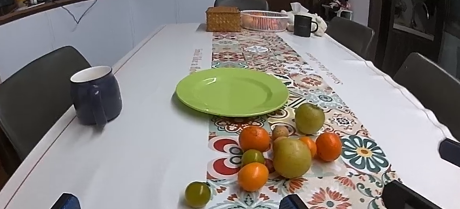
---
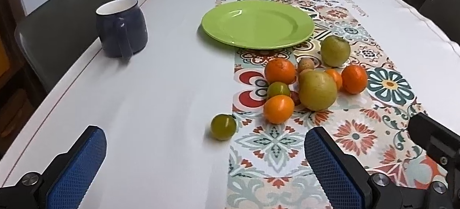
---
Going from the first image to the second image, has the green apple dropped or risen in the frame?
risen

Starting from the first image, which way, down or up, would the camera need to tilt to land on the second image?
down

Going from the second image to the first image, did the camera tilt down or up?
up

